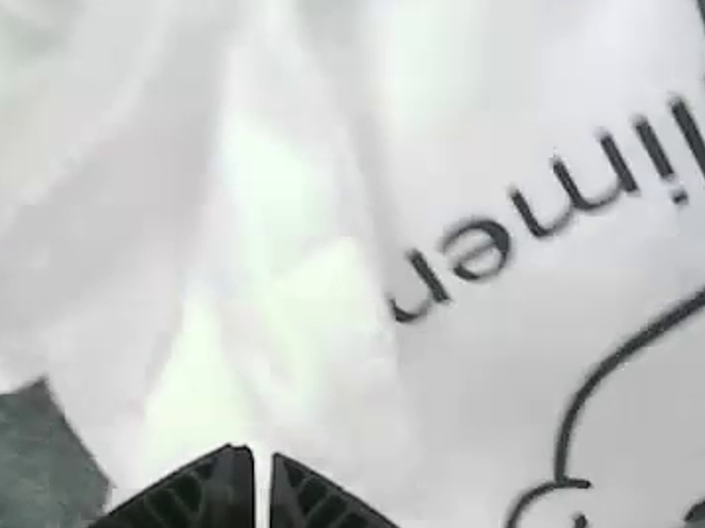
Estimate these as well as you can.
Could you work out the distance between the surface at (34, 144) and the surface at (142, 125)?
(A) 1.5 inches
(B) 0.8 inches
(B) 0.8 inches
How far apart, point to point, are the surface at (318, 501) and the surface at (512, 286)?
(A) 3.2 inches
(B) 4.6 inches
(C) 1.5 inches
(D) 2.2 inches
(A) 3.2 inches
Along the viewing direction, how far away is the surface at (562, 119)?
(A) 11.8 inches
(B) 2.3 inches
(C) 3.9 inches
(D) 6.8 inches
(D) 6.8 inches
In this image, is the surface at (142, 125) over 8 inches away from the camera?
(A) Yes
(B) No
(B) No
